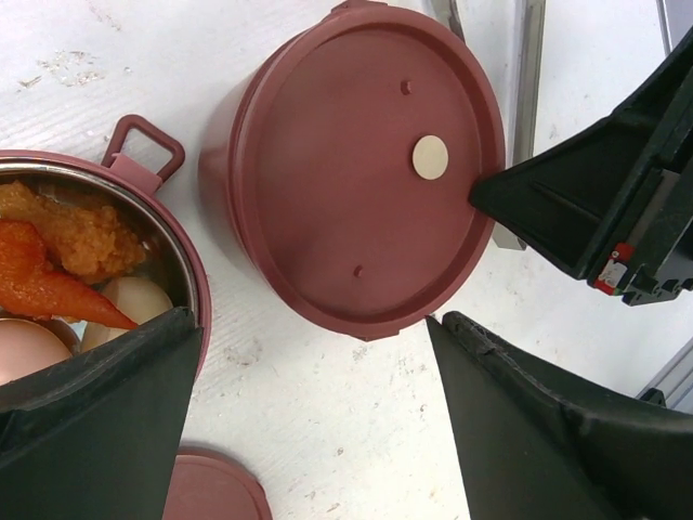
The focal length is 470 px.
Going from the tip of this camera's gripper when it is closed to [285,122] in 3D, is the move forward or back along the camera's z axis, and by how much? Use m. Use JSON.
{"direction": "forward", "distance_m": 0.040}

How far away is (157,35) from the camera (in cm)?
25.7

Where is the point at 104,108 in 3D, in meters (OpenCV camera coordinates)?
(-0.131, -0.082, 0.249)

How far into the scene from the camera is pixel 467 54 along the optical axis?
215mm

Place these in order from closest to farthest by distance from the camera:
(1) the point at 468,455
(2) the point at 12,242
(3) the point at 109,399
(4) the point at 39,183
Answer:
(3) the point at 109,399 → (1) the point at 468,455 → (2) the point at 12,242 → (4) the point at 39,183

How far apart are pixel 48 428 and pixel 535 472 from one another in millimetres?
79

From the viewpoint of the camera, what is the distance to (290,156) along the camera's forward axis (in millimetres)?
194

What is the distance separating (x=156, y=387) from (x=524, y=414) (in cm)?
8.3

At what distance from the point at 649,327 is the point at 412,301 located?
0.41 meters

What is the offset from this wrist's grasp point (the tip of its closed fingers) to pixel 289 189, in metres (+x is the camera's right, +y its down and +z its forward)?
(-0.015, -0.049, 0.049)

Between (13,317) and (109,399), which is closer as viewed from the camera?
(109,399)

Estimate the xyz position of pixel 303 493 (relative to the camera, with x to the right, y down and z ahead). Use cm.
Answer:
(-3.1, 17.0, 33.8)

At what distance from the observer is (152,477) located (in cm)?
11.0

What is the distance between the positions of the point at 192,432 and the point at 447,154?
227 mm

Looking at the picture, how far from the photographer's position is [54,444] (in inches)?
2.84

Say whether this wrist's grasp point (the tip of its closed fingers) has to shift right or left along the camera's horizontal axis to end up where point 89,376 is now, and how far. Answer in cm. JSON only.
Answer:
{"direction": "left", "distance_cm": 4.0}

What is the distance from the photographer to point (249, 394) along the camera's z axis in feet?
1.01

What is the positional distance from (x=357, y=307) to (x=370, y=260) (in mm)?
23

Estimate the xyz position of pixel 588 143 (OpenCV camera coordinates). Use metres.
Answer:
(0.100, -0.048, 0.196)

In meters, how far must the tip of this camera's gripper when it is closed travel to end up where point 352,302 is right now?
0.08

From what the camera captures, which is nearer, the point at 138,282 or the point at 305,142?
the point at 305,142

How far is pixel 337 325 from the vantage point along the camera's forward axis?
220 mm

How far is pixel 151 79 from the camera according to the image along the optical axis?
10.18 inches

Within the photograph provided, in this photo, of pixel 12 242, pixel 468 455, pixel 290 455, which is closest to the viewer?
pixel 468 455

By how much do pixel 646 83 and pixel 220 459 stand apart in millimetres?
295

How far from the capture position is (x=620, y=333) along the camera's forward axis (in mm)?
501

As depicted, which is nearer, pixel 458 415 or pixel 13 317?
pixel 458 415
